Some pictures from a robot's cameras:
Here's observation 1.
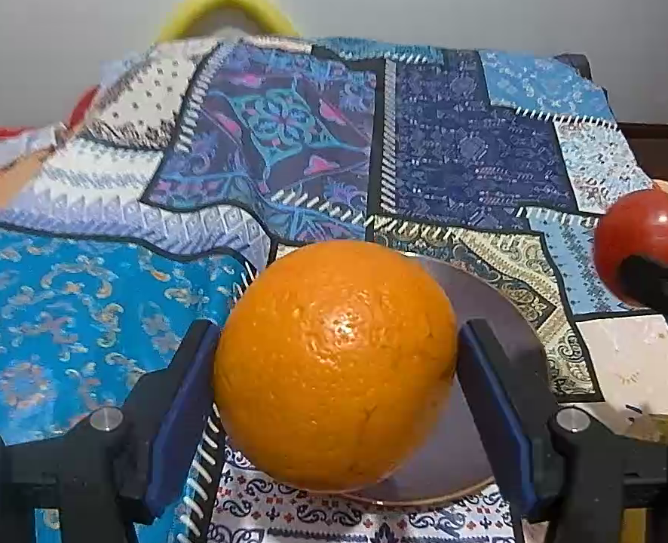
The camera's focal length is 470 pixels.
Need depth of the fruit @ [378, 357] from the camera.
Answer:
It's 10.0 centimetres away.
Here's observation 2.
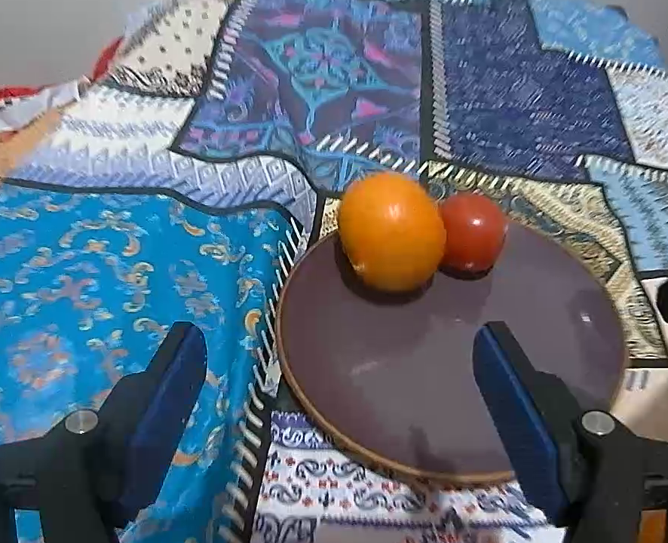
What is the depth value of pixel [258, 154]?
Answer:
Somewhere near 31.0 centimetres.
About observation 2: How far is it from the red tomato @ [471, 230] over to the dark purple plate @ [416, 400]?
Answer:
Close to 10.7 centimetres.
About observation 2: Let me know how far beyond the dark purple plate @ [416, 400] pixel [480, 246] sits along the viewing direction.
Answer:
The gap is 4.3 centimetres.
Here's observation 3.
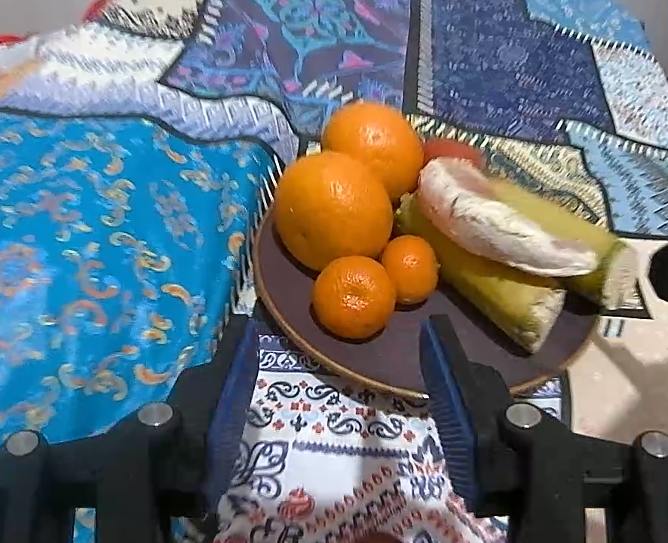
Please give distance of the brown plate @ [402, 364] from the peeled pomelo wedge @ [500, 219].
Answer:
Looks like 7.7 centimetres.
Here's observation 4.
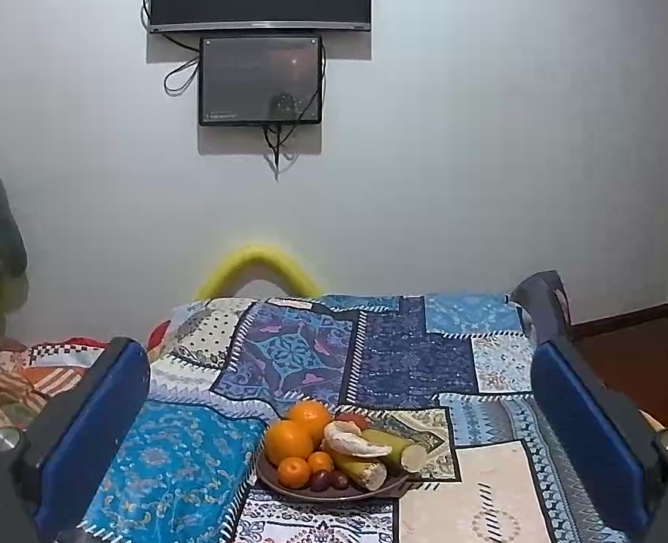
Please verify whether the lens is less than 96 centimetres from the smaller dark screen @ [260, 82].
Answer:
no
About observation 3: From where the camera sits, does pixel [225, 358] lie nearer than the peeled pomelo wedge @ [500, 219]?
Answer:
yes
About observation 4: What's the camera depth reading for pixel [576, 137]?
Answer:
About 165.9 centimetres from the camera.
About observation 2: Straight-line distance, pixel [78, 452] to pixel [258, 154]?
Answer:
roughly 26.8 centimetres
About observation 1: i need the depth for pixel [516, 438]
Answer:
It's roughly 7.7 centimetres from the lens.
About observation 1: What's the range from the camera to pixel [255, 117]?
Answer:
The camera is 42.3 centimetres from pixel [255, 117].
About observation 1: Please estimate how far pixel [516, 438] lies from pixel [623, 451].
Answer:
About 2.0 centimetres apart.
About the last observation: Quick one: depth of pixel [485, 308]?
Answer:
Roughly 87.9 centimetres from the viewpoint.
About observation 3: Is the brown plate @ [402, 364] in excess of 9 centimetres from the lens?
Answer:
yes
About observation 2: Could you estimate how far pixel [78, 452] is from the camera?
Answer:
It's about 6.7 centimetres away.
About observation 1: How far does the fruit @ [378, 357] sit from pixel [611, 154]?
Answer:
It comes to 51.2 centimetres.
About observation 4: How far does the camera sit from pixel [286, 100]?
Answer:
It's roughly 138.0 centimetres from the lens.
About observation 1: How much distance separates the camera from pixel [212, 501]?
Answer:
21.3 centimetres.
